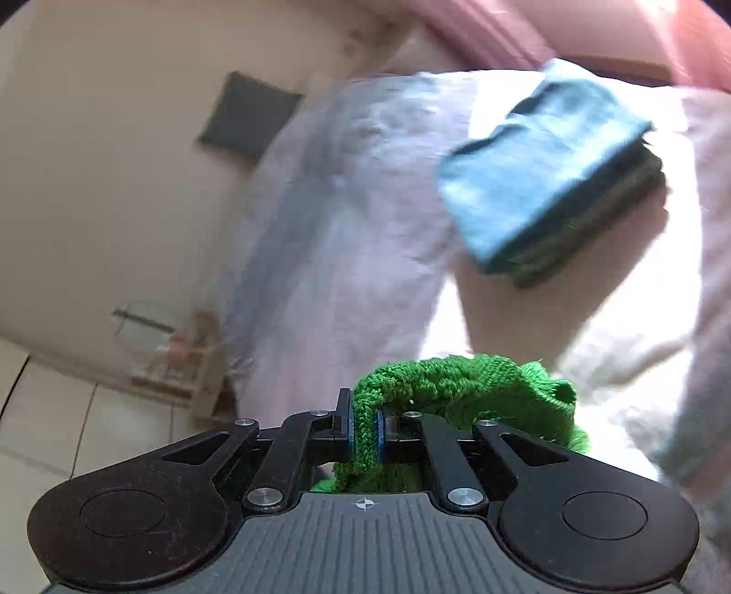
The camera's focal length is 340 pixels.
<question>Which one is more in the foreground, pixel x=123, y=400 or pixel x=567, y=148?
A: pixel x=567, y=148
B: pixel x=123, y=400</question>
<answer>A: pixel x=567, y=148</answer>
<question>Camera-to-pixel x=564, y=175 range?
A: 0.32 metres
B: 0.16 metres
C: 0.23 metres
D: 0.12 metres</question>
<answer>A: 0.32 metres</answer>
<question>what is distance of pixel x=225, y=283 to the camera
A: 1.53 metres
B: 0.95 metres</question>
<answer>A: 1.53 metres</answer>
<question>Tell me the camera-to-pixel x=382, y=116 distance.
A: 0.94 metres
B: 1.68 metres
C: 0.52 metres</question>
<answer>A: 0.94 metres</answer>
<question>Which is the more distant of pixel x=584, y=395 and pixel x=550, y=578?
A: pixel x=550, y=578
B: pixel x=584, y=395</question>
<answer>B: pixel x=584, y=395</answer>
